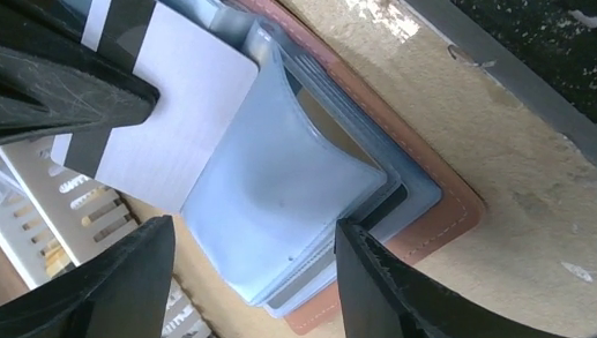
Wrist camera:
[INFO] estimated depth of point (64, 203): 23.2 cm.
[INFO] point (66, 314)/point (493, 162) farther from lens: Point (493, 162).
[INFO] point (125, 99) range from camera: 15.6 cm.
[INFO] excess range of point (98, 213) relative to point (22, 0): 9.5 cm.
